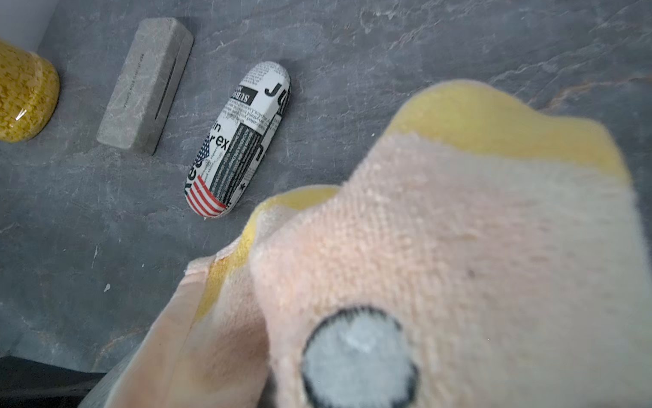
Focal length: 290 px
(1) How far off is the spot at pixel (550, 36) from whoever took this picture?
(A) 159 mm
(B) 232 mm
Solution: B
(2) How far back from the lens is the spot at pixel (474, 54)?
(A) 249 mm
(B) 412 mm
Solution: A
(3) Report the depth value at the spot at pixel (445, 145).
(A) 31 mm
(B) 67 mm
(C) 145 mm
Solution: B
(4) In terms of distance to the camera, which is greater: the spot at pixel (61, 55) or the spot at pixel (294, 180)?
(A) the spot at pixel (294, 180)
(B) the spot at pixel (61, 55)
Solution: B
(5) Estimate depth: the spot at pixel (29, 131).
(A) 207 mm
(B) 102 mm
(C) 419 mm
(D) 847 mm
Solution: C
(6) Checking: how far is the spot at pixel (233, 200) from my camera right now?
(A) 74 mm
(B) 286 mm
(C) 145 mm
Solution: B
